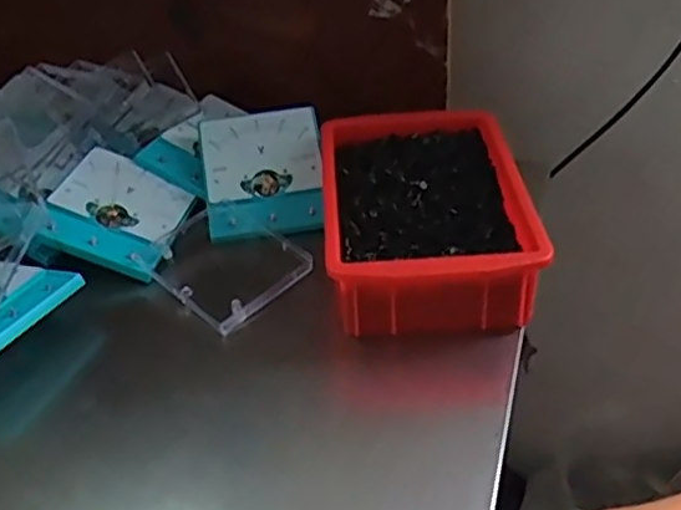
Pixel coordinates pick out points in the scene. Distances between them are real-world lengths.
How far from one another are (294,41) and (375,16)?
0.272ft

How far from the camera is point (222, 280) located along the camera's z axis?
0.559m

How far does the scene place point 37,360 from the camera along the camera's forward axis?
19.42 inches

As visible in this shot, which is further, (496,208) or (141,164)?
(141,164)

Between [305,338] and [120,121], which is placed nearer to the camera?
[305,338]

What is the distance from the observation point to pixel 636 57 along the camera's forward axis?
3.177 feet

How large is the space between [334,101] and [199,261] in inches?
8.07

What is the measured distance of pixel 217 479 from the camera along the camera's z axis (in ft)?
1.299

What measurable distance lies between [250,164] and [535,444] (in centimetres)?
57.3

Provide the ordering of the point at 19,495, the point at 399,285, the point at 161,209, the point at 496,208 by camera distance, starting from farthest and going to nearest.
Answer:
the point at 161,209 → the point at 496,208 → the point at 399,285 → the point at 19,495

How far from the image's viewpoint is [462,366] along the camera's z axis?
18.47 inches

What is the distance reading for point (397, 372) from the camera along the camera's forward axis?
46.7cm

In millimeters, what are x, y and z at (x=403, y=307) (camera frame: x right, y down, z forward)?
(39, 33, 462)

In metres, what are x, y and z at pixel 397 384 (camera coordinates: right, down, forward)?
(0.035, 0.080, 0.461)

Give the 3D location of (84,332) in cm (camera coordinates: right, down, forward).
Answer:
(-17.6, 5.3, 51.5)

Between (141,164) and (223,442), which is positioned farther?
(141,164)

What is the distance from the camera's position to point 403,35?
602 mm

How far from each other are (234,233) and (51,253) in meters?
0.132

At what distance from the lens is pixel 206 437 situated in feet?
1.379

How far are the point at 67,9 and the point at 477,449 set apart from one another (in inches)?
21.04

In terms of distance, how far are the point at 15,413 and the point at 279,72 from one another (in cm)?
37.1

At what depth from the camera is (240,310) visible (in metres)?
0.500

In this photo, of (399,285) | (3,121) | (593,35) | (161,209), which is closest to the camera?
(399,285)
